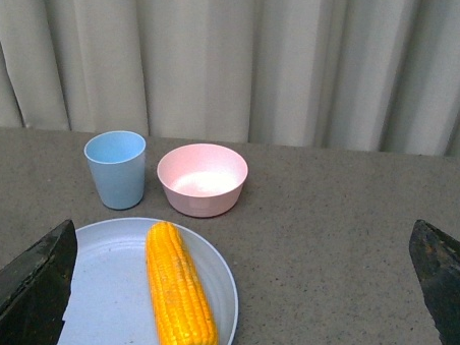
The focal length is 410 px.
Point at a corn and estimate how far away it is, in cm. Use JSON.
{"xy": [186, 328], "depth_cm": 33.4}
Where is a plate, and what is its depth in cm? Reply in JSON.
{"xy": [107, 340], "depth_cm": 37.4}
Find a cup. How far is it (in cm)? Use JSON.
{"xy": [114, 154], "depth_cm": 55.1}
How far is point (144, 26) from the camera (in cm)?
62.0
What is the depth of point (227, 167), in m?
0.58
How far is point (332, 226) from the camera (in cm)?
50.8
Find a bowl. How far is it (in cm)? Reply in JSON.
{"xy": [203, 175], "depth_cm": 58.9}
